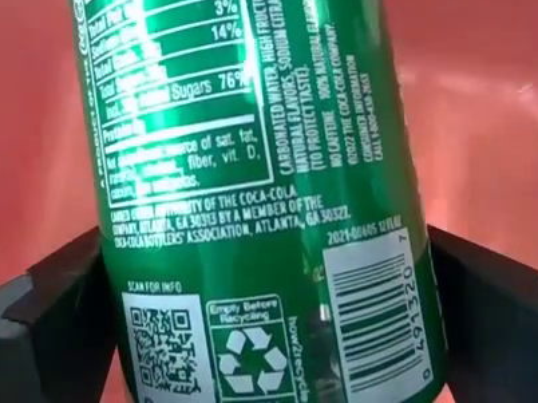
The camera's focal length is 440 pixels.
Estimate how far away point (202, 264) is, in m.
0.07
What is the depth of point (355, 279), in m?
0.07
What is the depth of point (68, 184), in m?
0.21
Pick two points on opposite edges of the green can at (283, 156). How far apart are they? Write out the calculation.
Actual span ~ 5.9 cm
Edges: (95, 182), (406, 140)
Span in the image = sqrt((406 - 95)**2 + (182 - 140)**2) = 314 px
